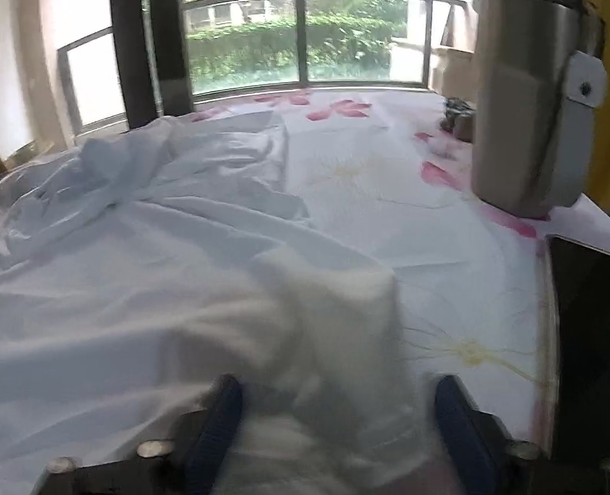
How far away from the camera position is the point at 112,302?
0.565 ft

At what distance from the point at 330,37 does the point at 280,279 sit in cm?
199.2

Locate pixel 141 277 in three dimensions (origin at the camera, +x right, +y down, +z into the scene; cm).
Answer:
(-9.6, 1.5, 18.6)

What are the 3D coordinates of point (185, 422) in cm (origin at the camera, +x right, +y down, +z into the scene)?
(-3.5, 4.7, 8.3)

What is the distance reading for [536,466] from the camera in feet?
0.176

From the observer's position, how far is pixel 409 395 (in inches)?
4.34

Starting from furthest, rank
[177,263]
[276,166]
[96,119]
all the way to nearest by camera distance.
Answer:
[96,119], [276,166], [177,263]

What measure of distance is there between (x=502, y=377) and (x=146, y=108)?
0.680m

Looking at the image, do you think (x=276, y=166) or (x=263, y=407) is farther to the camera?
(x=276, y=166)

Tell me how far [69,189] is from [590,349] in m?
0.408

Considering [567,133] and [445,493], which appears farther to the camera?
[567,133]

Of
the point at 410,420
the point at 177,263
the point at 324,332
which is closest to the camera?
the point at 410,420

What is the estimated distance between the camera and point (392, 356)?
120 mm

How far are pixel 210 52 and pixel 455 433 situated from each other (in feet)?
6.904

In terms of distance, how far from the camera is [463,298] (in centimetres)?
14.7

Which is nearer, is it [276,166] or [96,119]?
[276,166]

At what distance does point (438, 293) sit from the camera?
0.152 metres

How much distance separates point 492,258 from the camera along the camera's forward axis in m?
0.169

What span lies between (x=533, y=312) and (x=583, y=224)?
12.0cm

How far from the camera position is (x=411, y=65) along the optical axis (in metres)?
1.837

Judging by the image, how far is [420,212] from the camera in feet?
0.694

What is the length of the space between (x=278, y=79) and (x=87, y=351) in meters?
2.002

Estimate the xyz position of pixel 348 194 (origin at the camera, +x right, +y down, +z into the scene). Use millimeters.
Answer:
(30, -38, 238)
